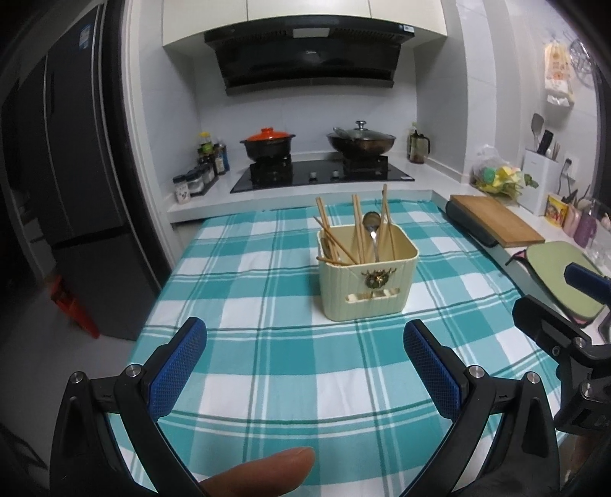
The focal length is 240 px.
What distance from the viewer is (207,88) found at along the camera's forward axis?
3.278ft

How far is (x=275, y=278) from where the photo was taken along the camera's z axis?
0.52 metres

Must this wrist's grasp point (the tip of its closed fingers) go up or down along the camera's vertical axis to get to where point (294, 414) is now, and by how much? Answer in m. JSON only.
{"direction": "down", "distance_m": 0.187}

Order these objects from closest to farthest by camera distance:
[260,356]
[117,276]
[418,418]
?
[418,418] < [260,356] < [117,276]

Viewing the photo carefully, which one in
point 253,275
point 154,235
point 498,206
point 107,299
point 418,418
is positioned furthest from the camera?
point 107,299

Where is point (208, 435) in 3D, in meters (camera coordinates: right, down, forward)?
(-0.133, 0.254, 0.236)

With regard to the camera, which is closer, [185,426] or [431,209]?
[185,426]

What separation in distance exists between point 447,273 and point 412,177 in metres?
0.59

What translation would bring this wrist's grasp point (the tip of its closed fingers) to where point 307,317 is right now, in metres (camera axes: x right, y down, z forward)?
(0.007, 0.082, 0.291)

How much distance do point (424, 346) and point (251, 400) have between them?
0.30 metres

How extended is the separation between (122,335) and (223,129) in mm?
1450

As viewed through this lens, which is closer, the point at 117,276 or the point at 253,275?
the point at 253,275

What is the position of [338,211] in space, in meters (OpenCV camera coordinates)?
(0.118, -0.139, 0.776)

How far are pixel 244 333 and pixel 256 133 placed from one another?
113.5 centimetres

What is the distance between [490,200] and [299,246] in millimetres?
712

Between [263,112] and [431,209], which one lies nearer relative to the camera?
[431,209]

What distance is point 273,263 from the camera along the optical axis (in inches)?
22.28

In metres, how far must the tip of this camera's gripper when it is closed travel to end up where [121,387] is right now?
0.10

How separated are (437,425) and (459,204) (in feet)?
2.13

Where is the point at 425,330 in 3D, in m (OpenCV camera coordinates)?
(0.055, 0.034, 0.092)

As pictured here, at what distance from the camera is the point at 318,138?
121.4cm

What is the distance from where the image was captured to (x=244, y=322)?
1.374 ft

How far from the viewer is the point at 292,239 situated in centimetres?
65.2

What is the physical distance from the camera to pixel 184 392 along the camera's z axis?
292mm

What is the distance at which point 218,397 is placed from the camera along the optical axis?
0.29 m

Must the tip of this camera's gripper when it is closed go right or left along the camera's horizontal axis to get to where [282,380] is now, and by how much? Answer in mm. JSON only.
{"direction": "left", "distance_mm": 32}

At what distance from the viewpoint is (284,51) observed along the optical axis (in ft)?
2.58
